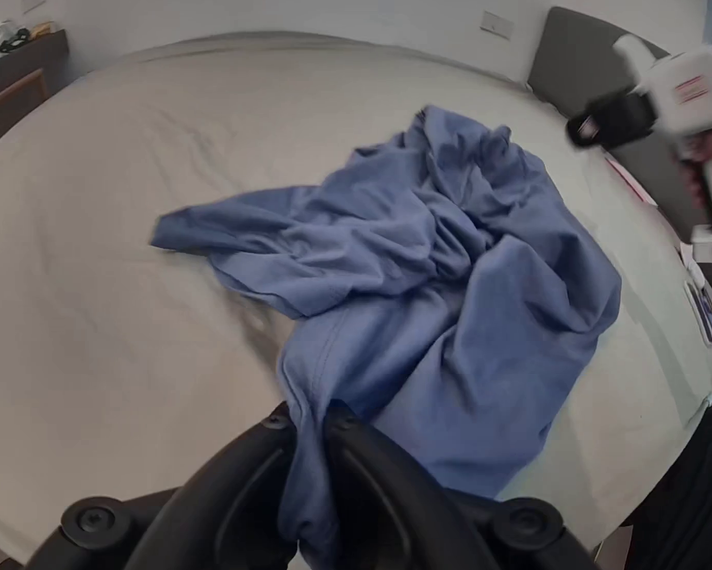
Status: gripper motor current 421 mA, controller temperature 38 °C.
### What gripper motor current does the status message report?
The reported gripper motor current is 421 mA.

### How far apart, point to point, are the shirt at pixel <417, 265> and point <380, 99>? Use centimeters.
44.0

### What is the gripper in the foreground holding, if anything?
It is holding part of a blue piece of fabric between its black fingers.

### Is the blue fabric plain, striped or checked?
Plain

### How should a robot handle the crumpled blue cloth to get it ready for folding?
Grip it gently by its edges, lift it and spread it flat to smooth out the wrinkles.

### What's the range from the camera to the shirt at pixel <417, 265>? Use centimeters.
19.6

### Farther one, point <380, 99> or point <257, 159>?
point <380, 99>

